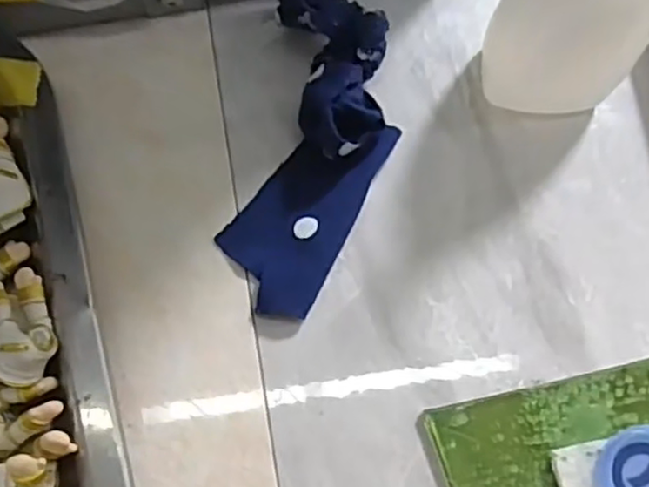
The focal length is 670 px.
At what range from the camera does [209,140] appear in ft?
0.759

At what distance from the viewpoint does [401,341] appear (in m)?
0.211

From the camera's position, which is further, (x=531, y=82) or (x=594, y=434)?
(x=531, y=82)

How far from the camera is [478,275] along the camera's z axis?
219 millimetres

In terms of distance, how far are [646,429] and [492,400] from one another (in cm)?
4.3

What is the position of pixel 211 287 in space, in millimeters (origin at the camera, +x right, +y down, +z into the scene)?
(-36, 15, 213)

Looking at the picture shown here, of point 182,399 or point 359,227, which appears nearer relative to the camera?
point 182,399

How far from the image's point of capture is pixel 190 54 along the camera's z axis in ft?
0.790

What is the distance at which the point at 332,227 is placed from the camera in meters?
0.216

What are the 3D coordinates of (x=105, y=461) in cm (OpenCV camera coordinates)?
(-6.1, 6.0, 17.4)

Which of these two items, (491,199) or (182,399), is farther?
(491,199)

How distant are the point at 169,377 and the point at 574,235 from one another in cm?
13.6

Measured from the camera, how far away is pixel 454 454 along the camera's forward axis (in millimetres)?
196

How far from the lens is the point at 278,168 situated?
0.228 meters

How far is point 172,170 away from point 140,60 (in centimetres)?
4.2

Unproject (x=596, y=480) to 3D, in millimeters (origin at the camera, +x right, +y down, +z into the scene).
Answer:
(77, 68, 192)

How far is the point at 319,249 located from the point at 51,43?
0.386 ft

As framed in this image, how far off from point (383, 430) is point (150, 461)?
7.2 cm

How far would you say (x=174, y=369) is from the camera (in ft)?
0.669

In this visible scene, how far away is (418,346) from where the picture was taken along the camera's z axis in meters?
0.211

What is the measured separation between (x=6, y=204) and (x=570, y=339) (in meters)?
0.176
